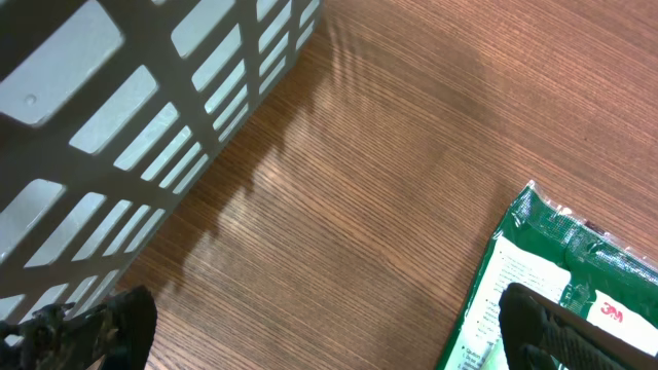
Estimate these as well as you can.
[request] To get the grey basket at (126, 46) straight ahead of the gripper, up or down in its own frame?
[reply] To aim directly at the grey basket at (126, 46), the end effector must shift, in its own frame, up.
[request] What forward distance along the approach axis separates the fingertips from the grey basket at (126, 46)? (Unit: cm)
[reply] The axial distance from the jaws to the grey basket at (126, 46) is 1.1 cm.
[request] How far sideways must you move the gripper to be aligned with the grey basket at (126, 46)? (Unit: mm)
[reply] The off-center distance of the grey basket at (126, 46) from the gripper centerline is 45 mm left.
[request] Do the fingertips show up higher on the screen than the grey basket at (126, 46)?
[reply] No.
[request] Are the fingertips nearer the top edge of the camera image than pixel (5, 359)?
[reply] Yes.
